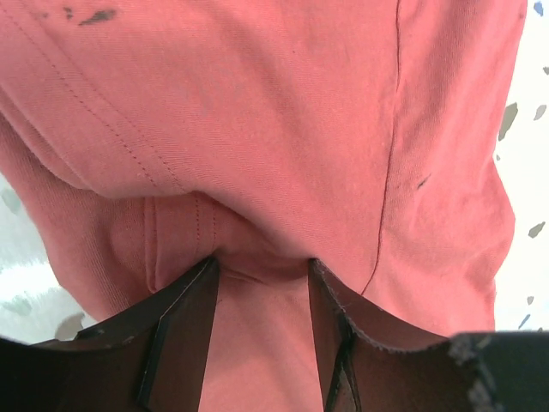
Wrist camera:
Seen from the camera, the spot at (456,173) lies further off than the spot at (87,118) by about 9cm.
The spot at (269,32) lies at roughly 13cm from the camera.
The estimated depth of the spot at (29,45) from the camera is 9cm.
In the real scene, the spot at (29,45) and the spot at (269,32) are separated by 8cm, point to point.
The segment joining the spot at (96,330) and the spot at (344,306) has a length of 6cm.
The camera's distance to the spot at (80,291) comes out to 12cm.
